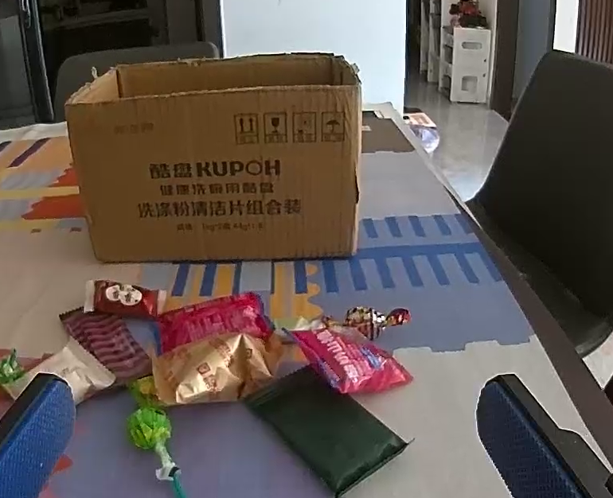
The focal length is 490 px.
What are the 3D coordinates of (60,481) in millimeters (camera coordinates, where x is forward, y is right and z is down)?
(231, -137, 134)

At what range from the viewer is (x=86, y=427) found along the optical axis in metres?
0.268

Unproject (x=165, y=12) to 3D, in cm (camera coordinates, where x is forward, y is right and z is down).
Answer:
(163.6, -52.0, -88.9)

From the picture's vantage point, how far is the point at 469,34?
10.952 ft

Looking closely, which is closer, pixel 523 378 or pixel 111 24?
pixel 523 378

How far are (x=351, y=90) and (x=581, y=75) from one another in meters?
0.630

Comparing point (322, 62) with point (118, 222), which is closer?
point (118, 222)

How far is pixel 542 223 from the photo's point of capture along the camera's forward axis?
2.680 feet

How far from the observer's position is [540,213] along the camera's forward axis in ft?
2.691

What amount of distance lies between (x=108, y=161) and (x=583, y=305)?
2.410 feet

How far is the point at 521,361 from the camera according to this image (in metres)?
0.313

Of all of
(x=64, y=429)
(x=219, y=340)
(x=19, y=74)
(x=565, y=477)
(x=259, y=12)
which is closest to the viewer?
(x=565, y=477)

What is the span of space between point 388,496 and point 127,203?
29.8cm

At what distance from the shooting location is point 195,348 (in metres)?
0.284

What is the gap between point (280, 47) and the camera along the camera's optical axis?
1507 millimetres

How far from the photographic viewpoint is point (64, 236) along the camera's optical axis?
468 millimetres

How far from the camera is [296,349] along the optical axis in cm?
33.1

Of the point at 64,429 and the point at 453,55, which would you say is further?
the point at 453,55

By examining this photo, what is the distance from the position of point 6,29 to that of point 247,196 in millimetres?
1784

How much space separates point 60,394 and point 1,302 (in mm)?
346

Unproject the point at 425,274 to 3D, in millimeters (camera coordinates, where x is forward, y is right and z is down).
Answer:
(406, 100, 21)

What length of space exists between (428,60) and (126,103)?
4.220m

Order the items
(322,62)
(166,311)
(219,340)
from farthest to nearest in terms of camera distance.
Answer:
(322,62)
(166,311)
(219,340)
